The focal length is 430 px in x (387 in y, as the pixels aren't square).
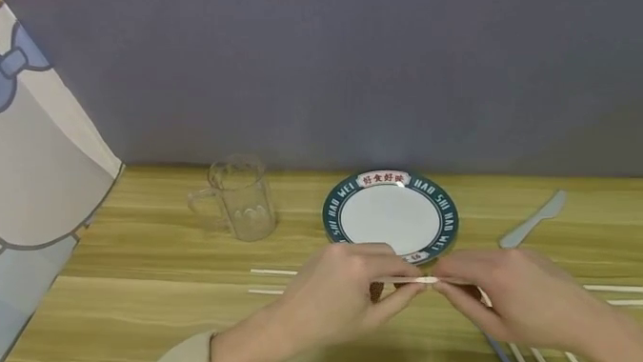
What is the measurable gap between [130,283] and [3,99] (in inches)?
11.73

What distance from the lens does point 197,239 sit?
0.65 metres

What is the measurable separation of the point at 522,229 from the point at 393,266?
14.06 inches

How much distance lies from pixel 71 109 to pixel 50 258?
0.23 metres

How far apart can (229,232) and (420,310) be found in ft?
0.97

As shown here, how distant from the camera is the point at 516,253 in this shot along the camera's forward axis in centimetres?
35.2

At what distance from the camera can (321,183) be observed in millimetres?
737

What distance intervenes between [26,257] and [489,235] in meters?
0.63

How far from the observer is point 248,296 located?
0.57 metres

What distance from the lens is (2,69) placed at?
0.50 metres

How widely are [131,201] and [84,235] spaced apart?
0.283 ft

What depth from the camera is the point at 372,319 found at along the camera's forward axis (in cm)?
36.5

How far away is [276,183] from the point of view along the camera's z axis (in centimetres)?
73.0

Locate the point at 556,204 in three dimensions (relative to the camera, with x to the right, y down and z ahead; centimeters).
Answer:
(36.4, 4.0, 65.9)

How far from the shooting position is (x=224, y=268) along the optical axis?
610mm

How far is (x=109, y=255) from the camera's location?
634 millimetres

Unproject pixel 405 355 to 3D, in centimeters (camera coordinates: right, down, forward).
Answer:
(10.0, 22.9, 51.8)

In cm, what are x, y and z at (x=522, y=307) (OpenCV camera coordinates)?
(15.6, 10.9, 33.5)
